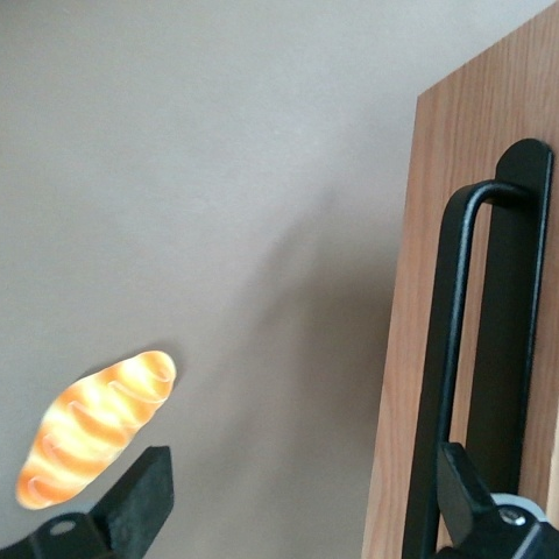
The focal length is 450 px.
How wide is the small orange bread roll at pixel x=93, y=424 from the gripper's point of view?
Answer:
Looks like 6.5 centimetres.
